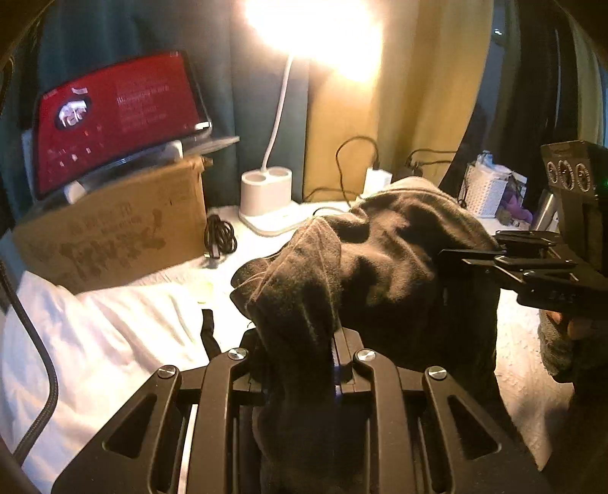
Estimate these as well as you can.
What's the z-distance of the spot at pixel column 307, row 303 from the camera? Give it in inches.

3.4in

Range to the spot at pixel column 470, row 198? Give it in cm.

48.0cm

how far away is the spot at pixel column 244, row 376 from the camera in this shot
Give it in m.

0.071m

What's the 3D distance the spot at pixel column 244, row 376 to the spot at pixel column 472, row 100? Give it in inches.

22.3in

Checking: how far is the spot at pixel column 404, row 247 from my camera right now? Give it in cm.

11.9cm

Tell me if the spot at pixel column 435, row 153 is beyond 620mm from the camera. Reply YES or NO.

NO

